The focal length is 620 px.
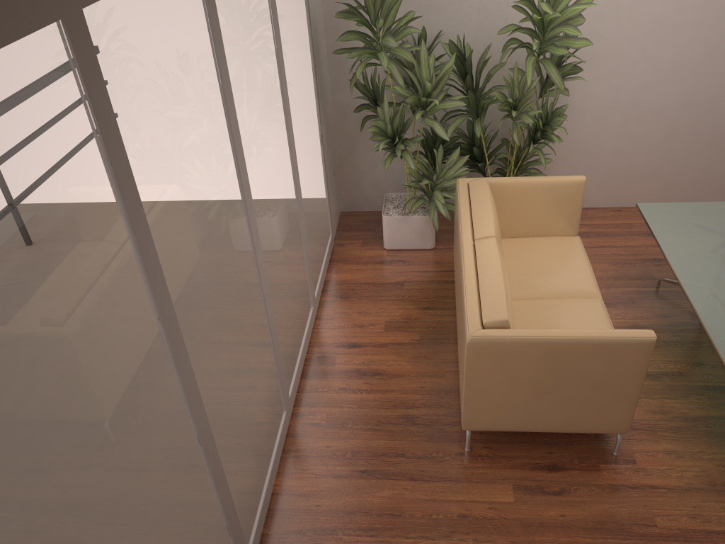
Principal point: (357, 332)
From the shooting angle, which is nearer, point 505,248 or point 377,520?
point 377,520

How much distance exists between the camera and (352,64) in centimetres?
496

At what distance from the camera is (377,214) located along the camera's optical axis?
5.67 metres

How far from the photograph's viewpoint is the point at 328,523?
10.2 ft

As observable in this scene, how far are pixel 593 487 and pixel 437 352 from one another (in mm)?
1318

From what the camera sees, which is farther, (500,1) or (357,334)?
(500,1)

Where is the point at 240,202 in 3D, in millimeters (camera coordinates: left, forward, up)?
(512, 2725, 569)

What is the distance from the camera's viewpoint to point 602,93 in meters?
4.91

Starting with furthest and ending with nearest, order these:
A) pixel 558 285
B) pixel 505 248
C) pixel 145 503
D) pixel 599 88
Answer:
pixel 599 88
pixel 505 248
pixel 558 285
pixel 145 503

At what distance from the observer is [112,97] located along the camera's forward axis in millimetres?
1633

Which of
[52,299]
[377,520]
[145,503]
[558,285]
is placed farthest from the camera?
[558,285]

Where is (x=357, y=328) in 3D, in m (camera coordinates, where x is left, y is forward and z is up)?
(0.01, 4.36, 0.03)

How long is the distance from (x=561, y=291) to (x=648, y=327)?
0.78m

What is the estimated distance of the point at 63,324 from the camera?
55.9 inches

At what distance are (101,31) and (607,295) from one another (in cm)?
381

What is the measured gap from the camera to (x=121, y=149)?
167 centimetres

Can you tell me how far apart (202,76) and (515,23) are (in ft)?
10.7

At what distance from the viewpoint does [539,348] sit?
2935 mm

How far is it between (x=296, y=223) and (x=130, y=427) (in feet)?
7.61

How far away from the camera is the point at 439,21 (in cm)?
471

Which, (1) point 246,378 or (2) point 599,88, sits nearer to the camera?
(1) point 246,378

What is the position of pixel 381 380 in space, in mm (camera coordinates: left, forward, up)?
(-150, 3920, -301)

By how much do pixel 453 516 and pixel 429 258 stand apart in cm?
244
